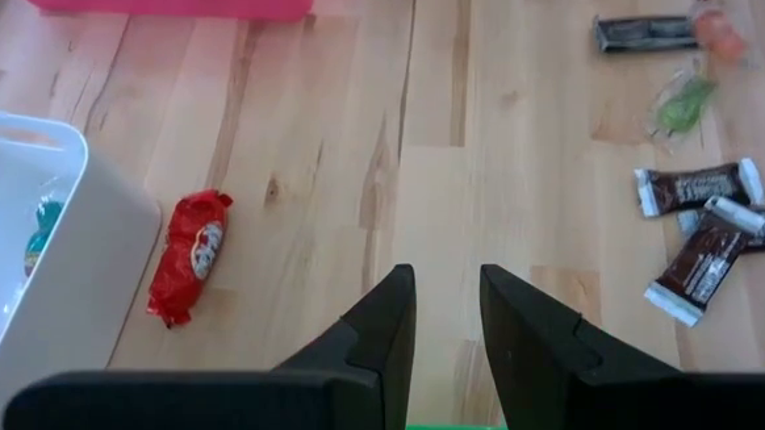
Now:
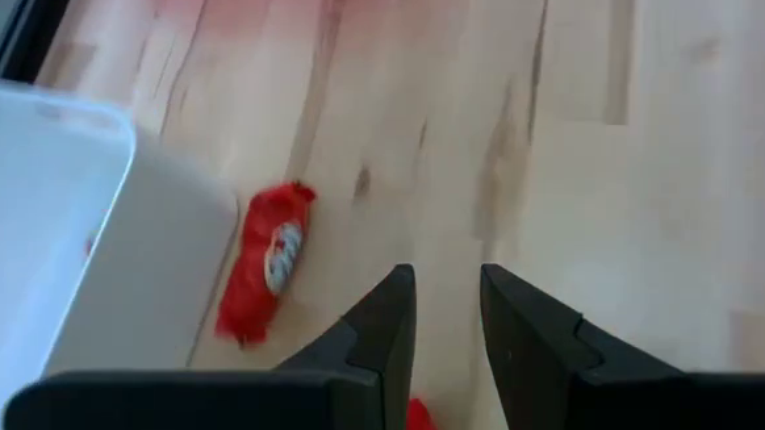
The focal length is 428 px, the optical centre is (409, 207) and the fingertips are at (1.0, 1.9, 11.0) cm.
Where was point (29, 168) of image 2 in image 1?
out of view
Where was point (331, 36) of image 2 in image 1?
[242, 77]
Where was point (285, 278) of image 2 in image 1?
[209, 267]
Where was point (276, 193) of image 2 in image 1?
[200, 199]
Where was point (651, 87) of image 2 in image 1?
[479, 122]
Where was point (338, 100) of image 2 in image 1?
[249, 127]
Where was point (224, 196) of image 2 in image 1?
[150, 203]
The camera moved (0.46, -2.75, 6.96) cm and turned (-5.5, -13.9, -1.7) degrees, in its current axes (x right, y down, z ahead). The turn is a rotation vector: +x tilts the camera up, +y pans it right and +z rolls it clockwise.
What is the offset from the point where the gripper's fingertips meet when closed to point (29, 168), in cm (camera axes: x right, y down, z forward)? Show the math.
Match in image 1: out of view, so can't triangulate
Depth by eye ≈ 23.8 cm
Right of the camera ≈ -21.5 cm
Down from the camera ≈ -2.2 cm
Offset = (right, down, depth) − fingertips = (-21.5, -2.2, 23.8) − (1.0, 1.9, 11.0) = (-22.5, -4.1, 12.8) cm
If I closed now, would that point be between the fingertips? no
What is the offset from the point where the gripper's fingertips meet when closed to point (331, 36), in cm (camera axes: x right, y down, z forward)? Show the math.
Match in image 1: (242, 77)
Lens distortion: small
Corrected for the turn = (242, 77) rotated by (5.5, 13.9, 1.7) degrees = (354, 37)
Parallax in x = 354 − 331 = 23 px
Pixels from centre = 354 − 409 = -55 px
Depth = (focal length × move right − pixels from centre × move ahead) ÷ parallax = (428 × 0.46 − (-55) × 6.96) ÷ 23 = (196.88 − (-382.8)) ÷ 23 = 579.68 ÷ 23 = 25.2 cm
Right of the camera = (x − centre x) × depth ÷ focal length = (331 − 409) × 25.2 ÷ 428 = -4.6 cm
Down from the camera = (y − centre y) × depth ÷ focal length = (36 − 207) × 25.2 ÷ 428 = -10.1 cm
Offset = (right, down, depth) − fingertips = (-4.6, -10.1, 25.2) − (1.0, 1.9, 11.0) = (-5.6, -12.0, 14.2) cm
If I closed now, would that point be between the fingertips? no
